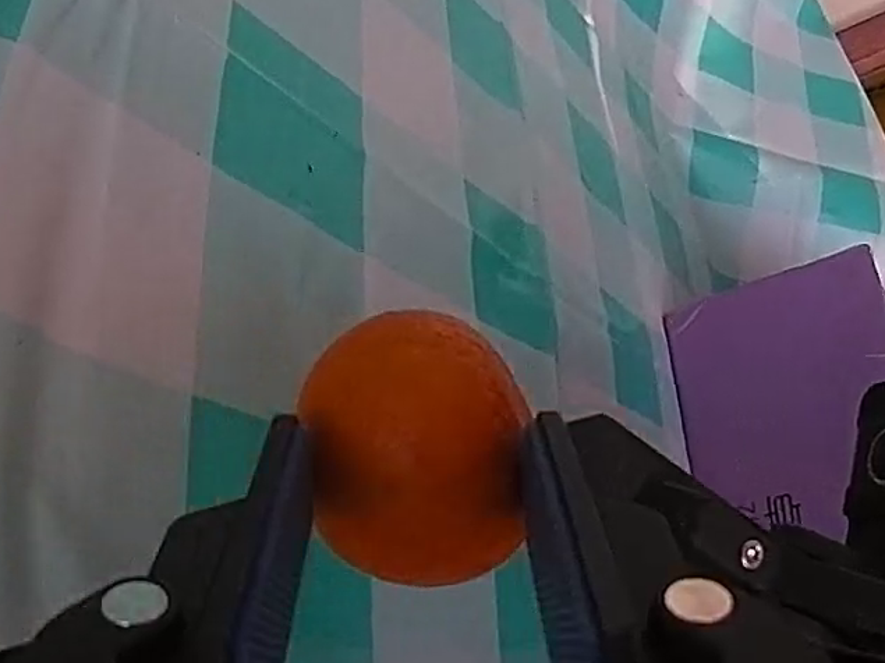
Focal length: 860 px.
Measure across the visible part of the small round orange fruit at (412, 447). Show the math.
Actual span: about 4.4 cm
Edges: (412, 311), (412, 584)
Span in the image = 584 - 311 = 273 px
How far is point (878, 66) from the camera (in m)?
0.91
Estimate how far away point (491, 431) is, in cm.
12.6
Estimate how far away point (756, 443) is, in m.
0.40
